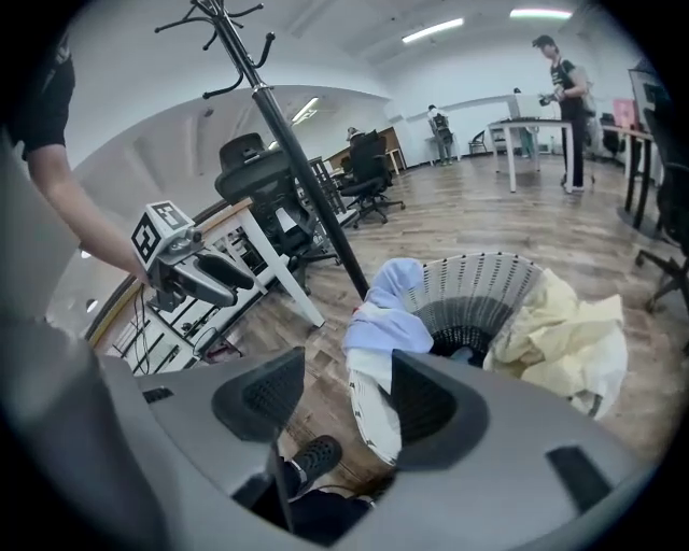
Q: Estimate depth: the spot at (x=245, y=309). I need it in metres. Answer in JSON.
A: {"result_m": 1.44}
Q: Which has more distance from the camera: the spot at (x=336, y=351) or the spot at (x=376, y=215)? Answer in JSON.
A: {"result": "spot at (x=376, y=215)"}
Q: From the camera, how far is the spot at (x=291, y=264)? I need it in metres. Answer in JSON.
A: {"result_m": 1.55}
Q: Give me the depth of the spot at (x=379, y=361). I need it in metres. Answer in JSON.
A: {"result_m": 0.26}
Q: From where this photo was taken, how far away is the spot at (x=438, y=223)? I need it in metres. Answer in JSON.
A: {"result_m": 1.27}
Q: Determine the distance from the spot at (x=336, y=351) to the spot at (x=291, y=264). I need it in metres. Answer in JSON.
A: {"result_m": 1.05}
